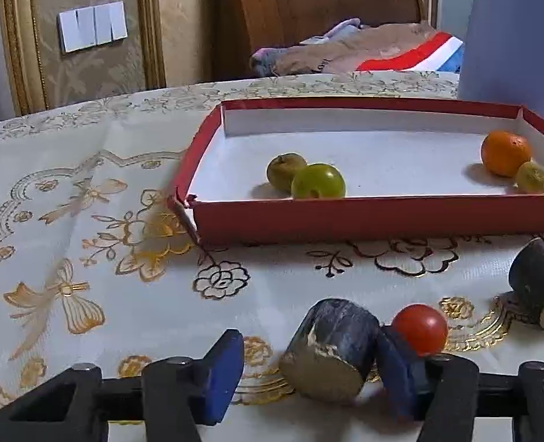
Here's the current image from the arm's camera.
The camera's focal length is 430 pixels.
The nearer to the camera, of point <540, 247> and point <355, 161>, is point <540, 247>.
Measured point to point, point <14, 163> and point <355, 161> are 0.35 meters apart.
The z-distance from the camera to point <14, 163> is 0.41 meters.
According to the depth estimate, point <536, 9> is 0.37 meters from the camera.
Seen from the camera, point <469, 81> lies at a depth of 0.47 meters.
